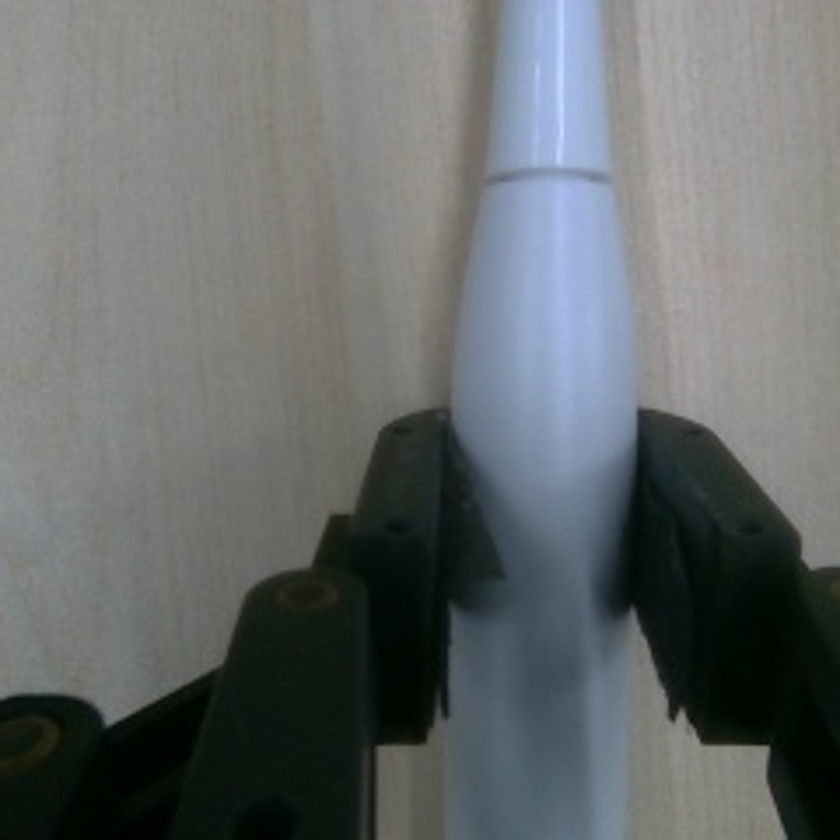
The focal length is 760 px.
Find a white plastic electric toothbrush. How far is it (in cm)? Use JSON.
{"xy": [547, 351], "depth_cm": 8.0}
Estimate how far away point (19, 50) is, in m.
0.10
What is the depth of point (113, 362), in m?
0.11
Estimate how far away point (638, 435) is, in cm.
9.0
